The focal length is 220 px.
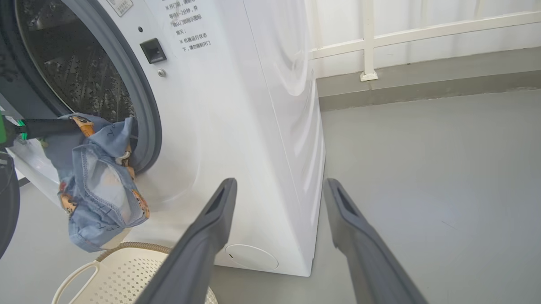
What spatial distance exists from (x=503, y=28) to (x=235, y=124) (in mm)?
1145

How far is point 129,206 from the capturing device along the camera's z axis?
1.073 feet

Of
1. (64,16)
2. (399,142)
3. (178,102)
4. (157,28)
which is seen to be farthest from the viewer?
(399,142)

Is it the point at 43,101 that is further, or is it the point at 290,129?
the point at 43,101

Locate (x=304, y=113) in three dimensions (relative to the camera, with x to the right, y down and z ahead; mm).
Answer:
(67, -75, 425)

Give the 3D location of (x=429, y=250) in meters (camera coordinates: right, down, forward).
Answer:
(0.305, 0.190, 0.411)

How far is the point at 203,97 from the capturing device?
0.22m

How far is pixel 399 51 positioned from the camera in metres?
0.90

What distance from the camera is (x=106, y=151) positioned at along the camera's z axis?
30.3 cm

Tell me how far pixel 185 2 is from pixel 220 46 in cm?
4.1

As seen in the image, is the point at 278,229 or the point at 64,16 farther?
the point at 64,16

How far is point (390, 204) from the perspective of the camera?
1.697ft

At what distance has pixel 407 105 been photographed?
819mm

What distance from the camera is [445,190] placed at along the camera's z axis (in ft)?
1.65

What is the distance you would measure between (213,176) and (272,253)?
191 mm

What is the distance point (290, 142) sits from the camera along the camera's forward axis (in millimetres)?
321

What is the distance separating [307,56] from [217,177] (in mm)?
348

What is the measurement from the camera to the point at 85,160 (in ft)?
0.93

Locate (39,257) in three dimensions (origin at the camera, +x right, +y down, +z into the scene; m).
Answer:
(-0.772, 0.354, 0.703)

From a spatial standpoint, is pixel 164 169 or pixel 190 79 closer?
pixel 190 79

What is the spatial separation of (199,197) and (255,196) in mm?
92

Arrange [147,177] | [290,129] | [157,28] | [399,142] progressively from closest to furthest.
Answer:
[157,28] → [290,129] → [147,177] → [399,142]

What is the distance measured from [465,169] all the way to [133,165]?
0.73 m
